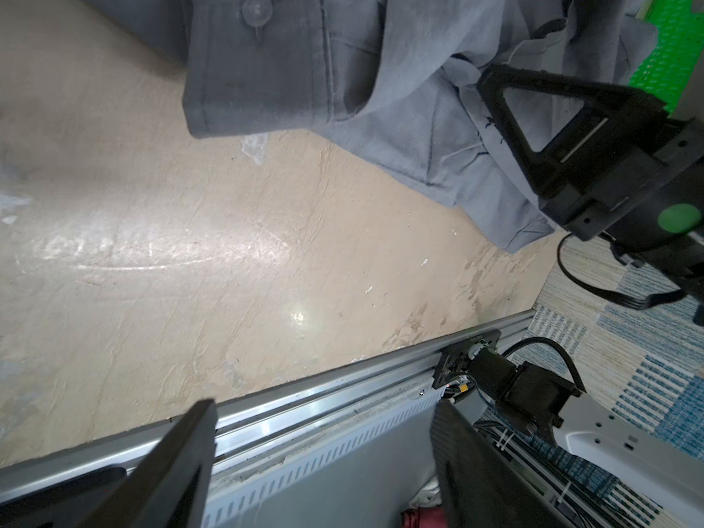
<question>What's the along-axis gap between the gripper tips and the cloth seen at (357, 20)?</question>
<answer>3.6 inches</answer>
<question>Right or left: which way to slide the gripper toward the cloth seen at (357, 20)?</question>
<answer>Right</answer>
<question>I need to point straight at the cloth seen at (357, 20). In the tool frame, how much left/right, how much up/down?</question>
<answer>Right by 0.6 inches, up by 4.2 inches</answer>
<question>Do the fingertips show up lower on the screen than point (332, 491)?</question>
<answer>No</answer>
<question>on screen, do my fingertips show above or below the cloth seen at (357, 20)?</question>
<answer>Below</answer>
